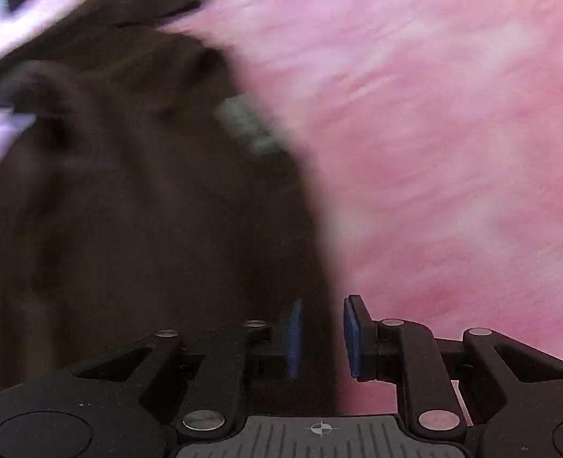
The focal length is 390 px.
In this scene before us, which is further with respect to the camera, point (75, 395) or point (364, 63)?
point (364, 63)

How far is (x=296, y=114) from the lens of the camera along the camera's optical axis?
0.907 ft

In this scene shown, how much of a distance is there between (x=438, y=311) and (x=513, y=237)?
6.2cm

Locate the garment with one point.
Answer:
[134, 212]

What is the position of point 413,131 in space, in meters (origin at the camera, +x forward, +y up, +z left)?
(0.248, 0.064, -0.085)

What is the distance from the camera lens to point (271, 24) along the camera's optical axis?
321mm

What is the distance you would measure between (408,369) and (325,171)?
19.2 centimetres

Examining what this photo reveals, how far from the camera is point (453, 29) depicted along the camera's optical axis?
0.884ft

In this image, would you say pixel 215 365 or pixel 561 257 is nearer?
pixel 215 365

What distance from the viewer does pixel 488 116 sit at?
23.6 centimetres

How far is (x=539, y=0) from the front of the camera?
0.853ft

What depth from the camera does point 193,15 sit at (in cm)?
35.7

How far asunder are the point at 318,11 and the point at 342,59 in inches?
2.61

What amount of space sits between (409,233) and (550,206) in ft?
0.300

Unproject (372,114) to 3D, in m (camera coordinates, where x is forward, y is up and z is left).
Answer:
(0.261, 0.078, -0.061)

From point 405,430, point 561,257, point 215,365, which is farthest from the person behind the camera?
point 561,257

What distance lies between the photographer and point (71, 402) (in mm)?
60

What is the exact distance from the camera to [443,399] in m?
0.062
